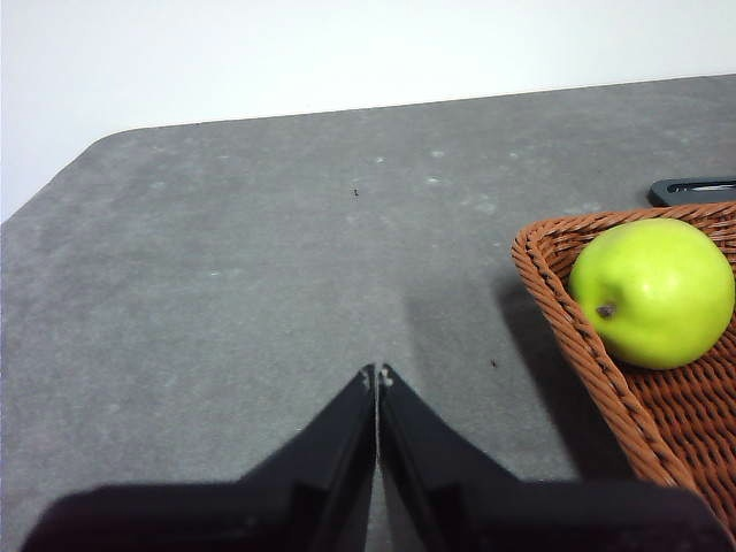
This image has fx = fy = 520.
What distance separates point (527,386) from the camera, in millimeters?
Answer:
Approx. 285 millimetres.
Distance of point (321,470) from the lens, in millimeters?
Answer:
Approx. 81 millimetres.
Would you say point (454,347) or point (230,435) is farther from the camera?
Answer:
Point (454,347).
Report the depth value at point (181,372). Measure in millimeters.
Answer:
Approx. 314 millimetres.
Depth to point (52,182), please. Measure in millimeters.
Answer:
Approx. 587 millimetres.
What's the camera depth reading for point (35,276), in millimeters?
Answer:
Approx. 417 millimetres.
